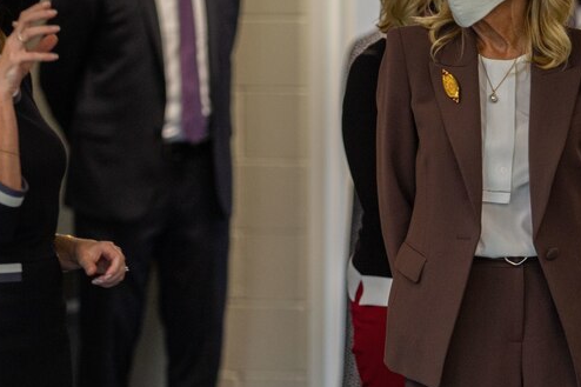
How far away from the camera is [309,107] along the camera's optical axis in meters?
9.41

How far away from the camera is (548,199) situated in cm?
498

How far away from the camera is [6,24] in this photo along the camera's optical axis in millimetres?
5345

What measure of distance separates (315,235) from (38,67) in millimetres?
952

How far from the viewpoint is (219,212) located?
919 centimetres

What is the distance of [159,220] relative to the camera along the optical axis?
9033 mm

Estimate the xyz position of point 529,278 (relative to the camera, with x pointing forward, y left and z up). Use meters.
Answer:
(4.99, -0.37, -0.13)

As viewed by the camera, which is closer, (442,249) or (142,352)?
(442,249)

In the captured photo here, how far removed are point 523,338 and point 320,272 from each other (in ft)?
14.7

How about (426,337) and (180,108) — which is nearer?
(426,337)

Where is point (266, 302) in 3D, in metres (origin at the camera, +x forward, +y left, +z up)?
(9.56, 0.07, -0.32)

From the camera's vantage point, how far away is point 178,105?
9.00m

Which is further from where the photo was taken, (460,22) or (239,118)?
(239,118)

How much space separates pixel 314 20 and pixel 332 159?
411 millimetres

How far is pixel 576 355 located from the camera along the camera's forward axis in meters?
4.95

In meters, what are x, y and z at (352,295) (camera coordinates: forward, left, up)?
(6.01, -0.11, -0.19)

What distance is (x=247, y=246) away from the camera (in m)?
9.56

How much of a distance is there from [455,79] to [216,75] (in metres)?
4.04

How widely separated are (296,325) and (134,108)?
3.19ft

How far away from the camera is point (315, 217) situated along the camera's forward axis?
31.0 feet

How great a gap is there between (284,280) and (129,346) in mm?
573
